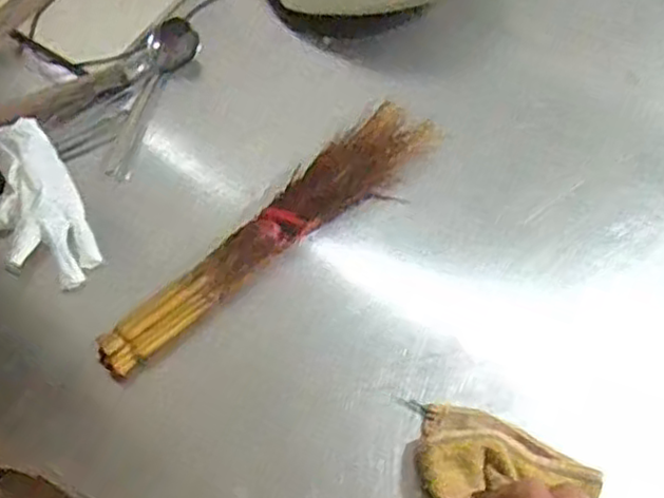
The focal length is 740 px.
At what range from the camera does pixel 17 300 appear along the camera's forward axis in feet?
2.020

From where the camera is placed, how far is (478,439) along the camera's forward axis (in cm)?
58.2

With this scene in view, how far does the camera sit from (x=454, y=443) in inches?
22.77

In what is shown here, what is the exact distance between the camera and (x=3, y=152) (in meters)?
0.637

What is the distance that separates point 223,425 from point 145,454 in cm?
6.5

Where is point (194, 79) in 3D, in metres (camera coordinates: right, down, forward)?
(-0.135, -0.166, 0.725)

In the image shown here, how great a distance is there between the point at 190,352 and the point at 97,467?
0.375 ft

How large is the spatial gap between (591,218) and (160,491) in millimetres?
453

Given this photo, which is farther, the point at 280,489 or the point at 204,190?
the point at 204,190

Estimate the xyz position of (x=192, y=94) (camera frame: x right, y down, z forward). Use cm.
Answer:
(-13.5, -15.0, 71.8)

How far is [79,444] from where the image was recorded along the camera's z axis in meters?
0.587

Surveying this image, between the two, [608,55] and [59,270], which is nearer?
[59,270]

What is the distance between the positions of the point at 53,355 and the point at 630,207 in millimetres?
535

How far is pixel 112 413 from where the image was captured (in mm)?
596

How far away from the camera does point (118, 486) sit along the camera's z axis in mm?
578

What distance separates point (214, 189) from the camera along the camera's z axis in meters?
0.678

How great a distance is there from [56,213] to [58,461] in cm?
20.6

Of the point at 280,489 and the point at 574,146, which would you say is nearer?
the point at 280,489

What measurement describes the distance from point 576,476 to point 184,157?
433 mm

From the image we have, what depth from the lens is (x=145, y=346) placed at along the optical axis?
0.590 m

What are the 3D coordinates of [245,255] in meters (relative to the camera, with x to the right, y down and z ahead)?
(-0.073, 0.006, 0.626)
